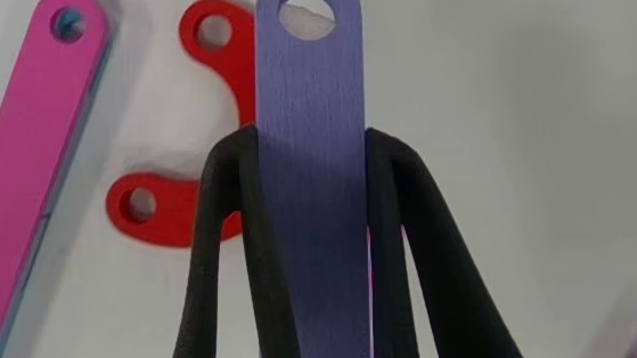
Input: Determine the distance from the lilac strip at (309, 114) to point (55, 139). [m] Tell me briefly.
Output: Roughly 0.096 m in a straight line.
Input: How big is the depth gap between point (479, 204) and the lilac strip at (309, 114) in m? Tell me briefly.
Output: Roughly 0.082 m farther from the camera.
Input: How long would a straight line from point (127, 266) to point (22, 225) be in m? Tell me briefly.
Output: Straight line: 0.031 m.
Input: How far is point (154, 172) from point (479, 204) in m? Tell me briefly.
Output: Around 0.089 m.
Input: Could you tell me how far apart point (122, 243) and point (343, 51) really are in m? Answer in a sentence.
Output: It's about 0.110 m.
